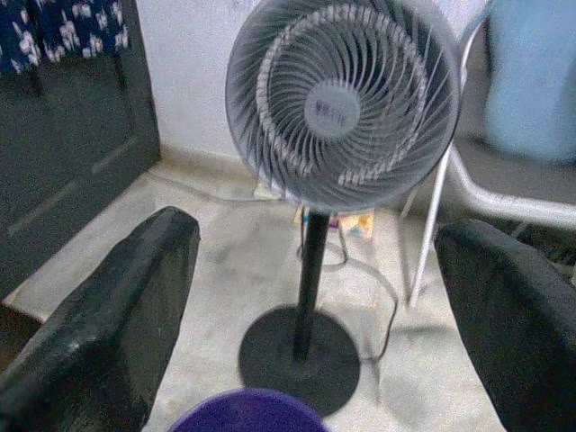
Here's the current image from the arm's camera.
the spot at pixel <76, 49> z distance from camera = 918 millimeters
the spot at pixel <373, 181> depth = 418 millimeters
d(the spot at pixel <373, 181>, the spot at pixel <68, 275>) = 937 millimeters
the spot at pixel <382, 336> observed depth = 905 millimeters
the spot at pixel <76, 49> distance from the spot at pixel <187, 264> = 1061 millimeters
